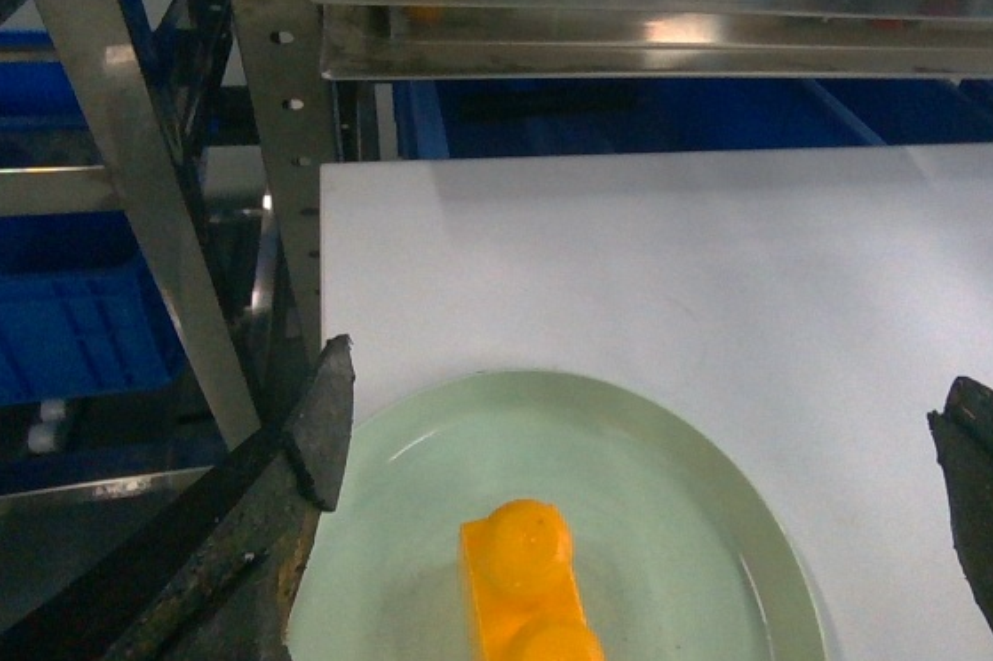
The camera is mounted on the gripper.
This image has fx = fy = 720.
Are my fingertips within 0.38 m of the green plate?
A. No
B. Yes
B. Yes
What about the yellow block, within 0.3 m of the jaw tips?
A. No
B. Yes
B. Yes
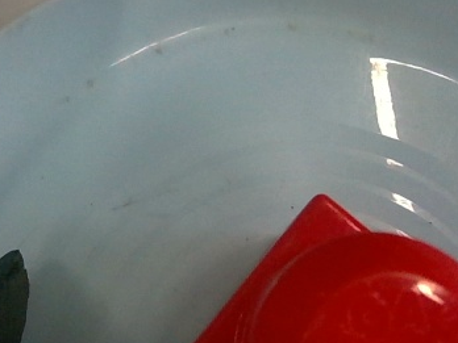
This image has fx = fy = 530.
Are my fingertips within 0.074 m of the pale blue plate?
A. Yes
B. No
A. Yes
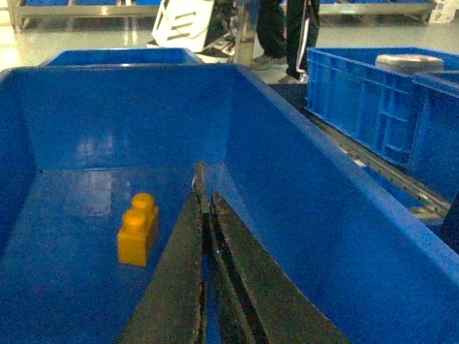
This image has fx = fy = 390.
Are my fingertips within 0.69 m of the yellow block at (137, 234)?
A. Yes
B. No
A. Yes
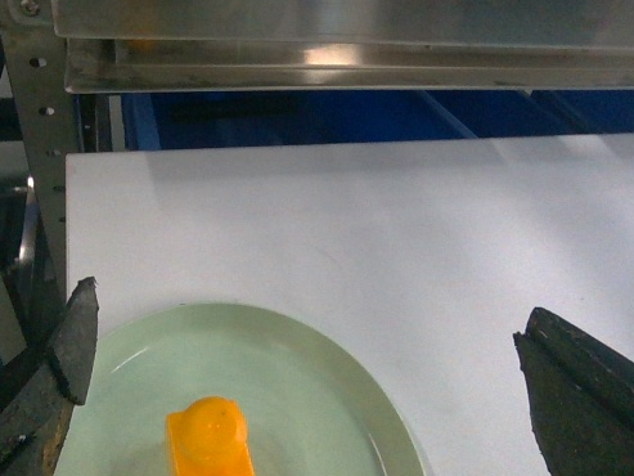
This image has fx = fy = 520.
Are my fingertips within 0.43 m of the green plate?
A. No
B. Yes
B. Yes
